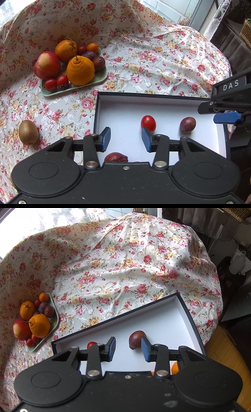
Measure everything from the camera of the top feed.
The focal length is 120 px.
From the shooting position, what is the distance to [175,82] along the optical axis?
285 millimetres

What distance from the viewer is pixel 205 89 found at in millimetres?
307

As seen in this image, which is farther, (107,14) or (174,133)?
(107,14)

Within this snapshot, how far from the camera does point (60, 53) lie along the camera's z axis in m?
0.250

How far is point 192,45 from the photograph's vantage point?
0.340m

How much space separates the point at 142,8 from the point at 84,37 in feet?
0.822

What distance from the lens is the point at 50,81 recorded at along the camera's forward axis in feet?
0.774

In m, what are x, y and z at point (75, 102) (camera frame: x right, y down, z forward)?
(-0.117, 0.001, 0.249)

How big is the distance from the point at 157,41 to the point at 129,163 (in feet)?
1.415

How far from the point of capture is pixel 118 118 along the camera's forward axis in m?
0.241

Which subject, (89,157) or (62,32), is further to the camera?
(62,32)

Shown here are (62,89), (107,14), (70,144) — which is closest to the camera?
(70,144)

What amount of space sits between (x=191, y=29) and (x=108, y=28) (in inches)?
14.88

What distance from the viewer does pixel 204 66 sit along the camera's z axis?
304 millimetres

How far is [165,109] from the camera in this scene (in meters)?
0.260

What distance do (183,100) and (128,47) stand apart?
23.9 centimetres

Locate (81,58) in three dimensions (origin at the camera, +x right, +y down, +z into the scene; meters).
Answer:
(-0.095, -0.092, 0.223)

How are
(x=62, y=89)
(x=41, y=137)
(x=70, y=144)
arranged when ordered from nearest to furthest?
(x=70, y=144) → (x=41, y=137) → (x=62, y=89)

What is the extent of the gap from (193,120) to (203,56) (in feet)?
0.780

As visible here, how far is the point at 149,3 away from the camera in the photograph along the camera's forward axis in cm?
247.8

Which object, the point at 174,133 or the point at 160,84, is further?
the point at 160,84

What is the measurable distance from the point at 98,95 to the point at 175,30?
41.0 centimetres

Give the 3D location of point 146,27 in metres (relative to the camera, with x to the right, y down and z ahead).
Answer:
(0.078, -0.293, 0.385)
